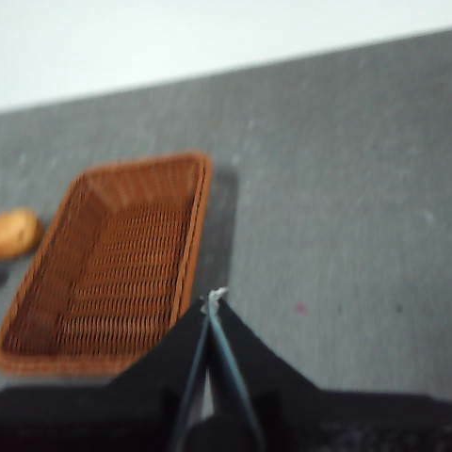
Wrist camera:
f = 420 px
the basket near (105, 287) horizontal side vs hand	Left.
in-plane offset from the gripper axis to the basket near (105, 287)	Left: 0.13 metres and down: 0.17 metres.
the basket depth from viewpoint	0.49 metres.
